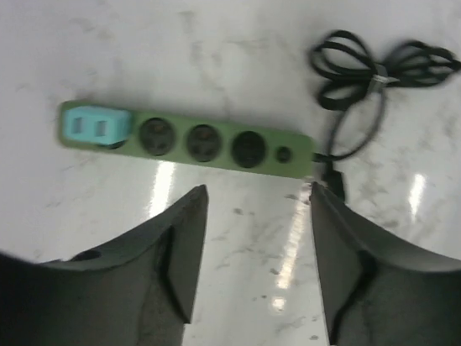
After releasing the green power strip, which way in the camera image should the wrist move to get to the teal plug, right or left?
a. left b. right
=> a. left
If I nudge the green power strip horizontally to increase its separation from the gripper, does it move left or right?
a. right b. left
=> b. left
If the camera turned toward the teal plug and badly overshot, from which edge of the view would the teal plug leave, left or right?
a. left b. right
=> b. right
